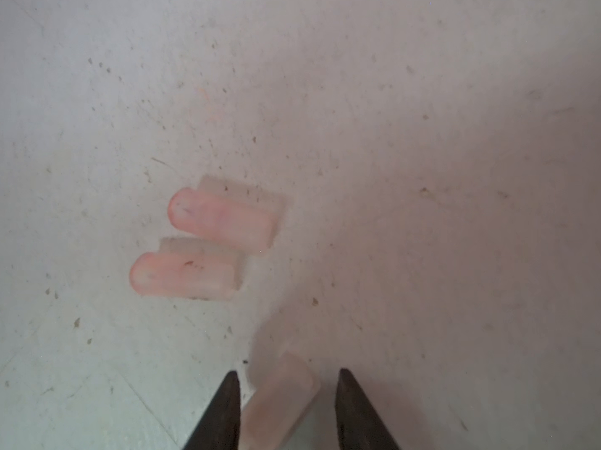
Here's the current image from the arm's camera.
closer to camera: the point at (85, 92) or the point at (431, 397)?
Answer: The point at (431, 397)
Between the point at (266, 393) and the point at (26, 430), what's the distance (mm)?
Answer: 119 millimetres
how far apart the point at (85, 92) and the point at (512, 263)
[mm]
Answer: 188 millimetres
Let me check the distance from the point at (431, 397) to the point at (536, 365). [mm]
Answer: 33 millimetres
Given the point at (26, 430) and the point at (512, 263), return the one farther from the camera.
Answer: The point at (26, 430)
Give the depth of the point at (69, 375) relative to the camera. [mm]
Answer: 120 millimetres
